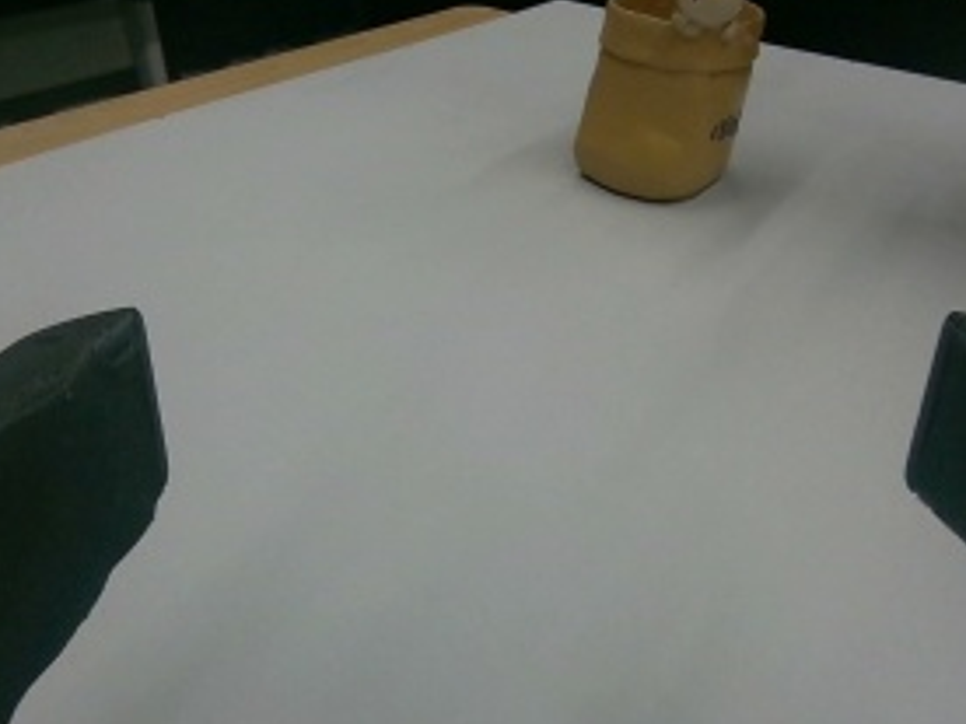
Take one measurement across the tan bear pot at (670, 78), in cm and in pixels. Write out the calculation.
Physical span ≈ 7.3 cm
Edges: (643, 198), (681, 31)
Apparent span = √((681 - 643)² + (198 - 31)²) = 171 px
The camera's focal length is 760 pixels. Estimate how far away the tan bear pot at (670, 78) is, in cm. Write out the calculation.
Depth = focal length · physical span / apparent span = 760 · 7.3 / 171 = 32.4 cm
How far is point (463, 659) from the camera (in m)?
0.17
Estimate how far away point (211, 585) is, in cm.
18.3
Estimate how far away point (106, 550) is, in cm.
7.6
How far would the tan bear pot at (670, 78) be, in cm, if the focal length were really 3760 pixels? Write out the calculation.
Depth = focal length · physical span / apparent span = 3760 · 7.3 / 171 = 160.5 cm
